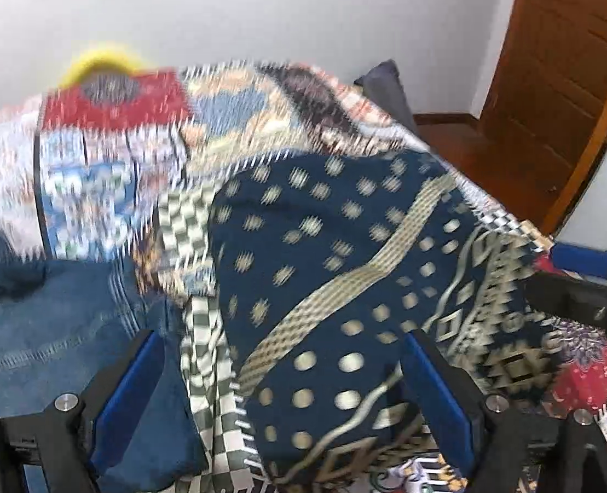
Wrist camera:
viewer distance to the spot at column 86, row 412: 0.062 m
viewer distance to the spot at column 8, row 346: 0.214 m
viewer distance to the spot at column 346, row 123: 0.525 m
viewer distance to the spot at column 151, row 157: 0.402 m
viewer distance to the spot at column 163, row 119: 0.443 m
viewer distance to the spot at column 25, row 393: 0.194 m
